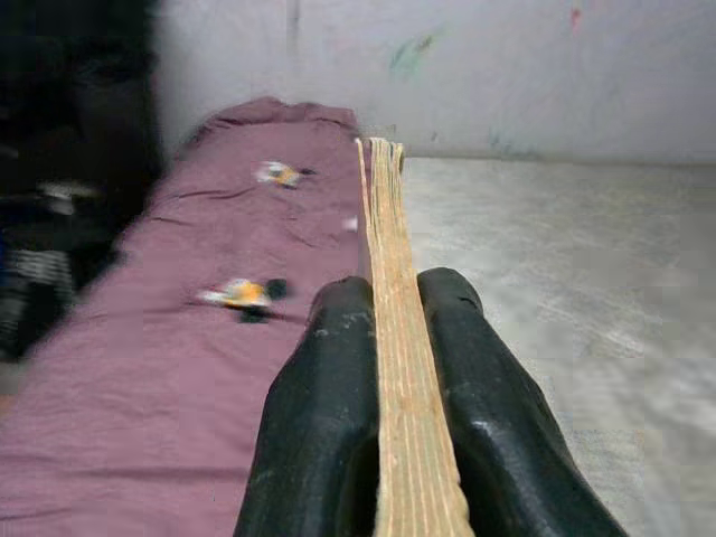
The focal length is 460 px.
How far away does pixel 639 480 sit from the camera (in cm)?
48.0

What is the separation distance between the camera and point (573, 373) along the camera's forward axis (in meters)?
0.609

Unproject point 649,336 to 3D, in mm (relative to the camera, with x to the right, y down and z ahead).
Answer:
(431, 101, 680)

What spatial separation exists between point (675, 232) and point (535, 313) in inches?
19.75

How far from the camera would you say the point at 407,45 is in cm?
118.2

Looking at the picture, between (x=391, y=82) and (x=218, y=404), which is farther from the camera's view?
(x=391, y=82)

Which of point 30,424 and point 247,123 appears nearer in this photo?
point 30,424

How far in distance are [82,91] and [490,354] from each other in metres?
1.041

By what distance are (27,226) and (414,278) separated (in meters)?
1.162

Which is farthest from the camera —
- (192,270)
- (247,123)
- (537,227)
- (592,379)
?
(247,123)

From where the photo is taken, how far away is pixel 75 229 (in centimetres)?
100.1

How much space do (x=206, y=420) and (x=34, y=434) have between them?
0.178m

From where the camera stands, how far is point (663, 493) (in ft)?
1.537

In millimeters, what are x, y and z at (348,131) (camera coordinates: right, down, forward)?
(-32, -355, 1187)

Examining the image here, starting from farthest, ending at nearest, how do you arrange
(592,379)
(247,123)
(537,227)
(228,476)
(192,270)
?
(247,123), (537,227), (192,270), (592,379), (228,476)

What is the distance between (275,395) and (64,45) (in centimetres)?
101.3

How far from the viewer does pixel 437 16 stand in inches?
45.27

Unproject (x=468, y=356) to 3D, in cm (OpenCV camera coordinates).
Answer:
(1.6, 1.3, 6.7)

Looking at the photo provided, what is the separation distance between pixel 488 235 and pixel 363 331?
88.9 cm

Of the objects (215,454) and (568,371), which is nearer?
(215,454)

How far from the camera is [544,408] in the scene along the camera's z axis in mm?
63

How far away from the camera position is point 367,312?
0.079 metres

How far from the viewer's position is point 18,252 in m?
0.965
